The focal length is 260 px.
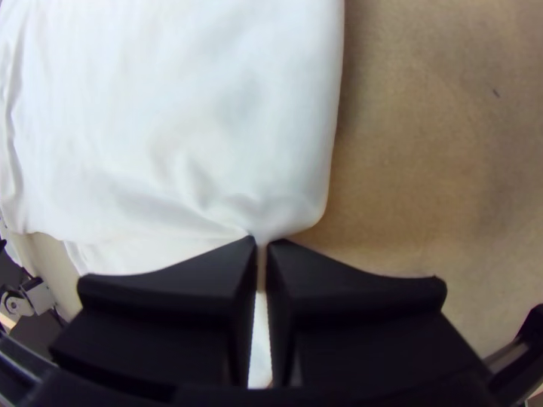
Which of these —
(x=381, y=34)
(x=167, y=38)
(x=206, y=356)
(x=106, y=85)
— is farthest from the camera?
(x=106, y=85)

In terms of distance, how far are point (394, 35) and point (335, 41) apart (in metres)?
0.02

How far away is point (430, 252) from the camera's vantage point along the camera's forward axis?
3.66 inches

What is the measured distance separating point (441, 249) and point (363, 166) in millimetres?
51

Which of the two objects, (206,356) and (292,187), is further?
(292,187)

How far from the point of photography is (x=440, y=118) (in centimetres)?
7.5

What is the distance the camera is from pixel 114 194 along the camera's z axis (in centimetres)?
13.5

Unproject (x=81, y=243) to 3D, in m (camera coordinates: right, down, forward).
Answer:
(-0.164, 0.040, 0.179)

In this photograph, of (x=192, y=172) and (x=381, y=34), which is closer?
(x=381, y=34)

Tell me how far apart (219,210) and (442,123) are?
0.10 m

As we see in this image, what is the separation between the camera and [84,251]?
0.18m

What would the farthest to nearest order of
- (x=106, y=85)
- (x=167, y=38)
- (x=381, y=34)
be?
(x=106, y=85), (x=167, y=38), (x=381, y=34)

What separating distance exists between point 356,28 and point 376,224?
0.07 metres

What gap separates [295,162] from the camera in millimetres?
94

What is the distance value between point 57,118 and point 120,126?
100mm

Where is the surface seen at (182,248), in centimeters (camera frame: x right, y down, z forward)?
(-4.7, 2.5, 13.3)

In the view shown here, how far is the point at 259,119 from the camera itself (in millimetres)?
94

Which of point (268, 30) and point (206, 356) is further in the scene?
point (268, 30)

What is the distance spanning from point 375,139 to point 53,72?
24.4cm

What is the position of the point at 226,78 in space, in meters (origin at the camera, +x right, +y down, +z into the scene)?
(-0.018, -0.049, 0.093)

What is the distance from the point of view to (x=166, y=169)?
0.12m

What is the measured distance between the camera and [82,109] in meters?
0.14

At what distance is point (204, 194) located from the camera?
112 mm
